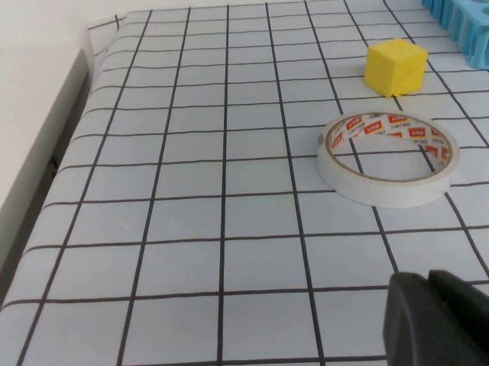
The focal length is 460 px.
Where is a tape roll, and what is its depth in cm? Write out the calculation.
Pixel: (382, 191)
Endpoints: (318, 153), (456, 165)
Size in the image = sqrt((456 - 318)^2 + (165 - 153)^2) = 139 px
Physical size: about 9.2 cm
Distance from the camera = focal length * physical size / size in the image = 460 * 9.2 / 139 = 30.4 cm
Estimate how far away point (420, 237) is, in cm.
28.8
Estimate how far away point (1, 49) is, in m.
0.662
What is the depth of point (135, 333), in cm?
24.6
